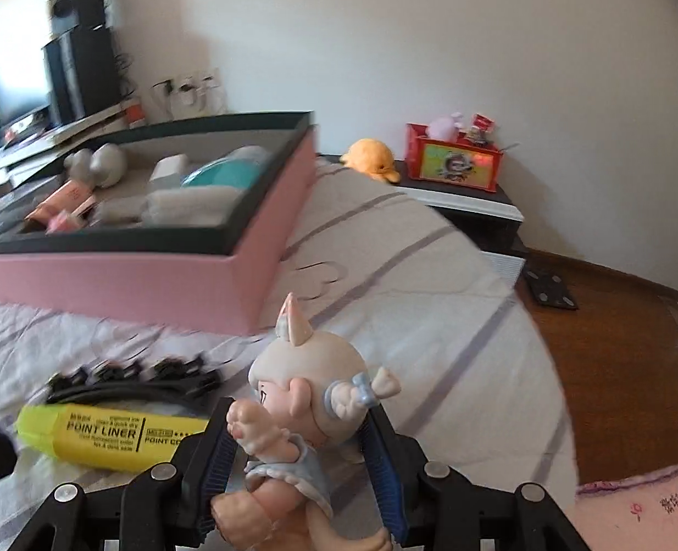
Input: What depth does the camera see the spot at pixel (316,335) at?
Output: The depth is 10.1 centimeters.
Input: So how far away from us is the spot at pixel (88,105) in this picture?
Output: Looks like 86.2 centimeters.
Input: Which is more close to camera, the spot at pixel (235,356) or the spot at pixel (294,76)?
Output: Going with the spot at pixel (235,356).
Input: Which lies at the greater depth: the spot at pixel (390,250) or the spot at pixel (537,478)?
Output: My answer is the spot at pixel (390,250).
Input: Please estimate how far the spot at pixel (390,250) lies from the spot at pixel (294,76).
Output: They're about 117.3 centimeters apart.
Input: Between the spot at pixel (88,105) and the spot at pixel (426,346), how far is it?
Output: About 134.2 centimeters apart.
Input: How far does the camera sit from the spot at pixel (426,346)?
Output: Close to 15.0 centimeters.
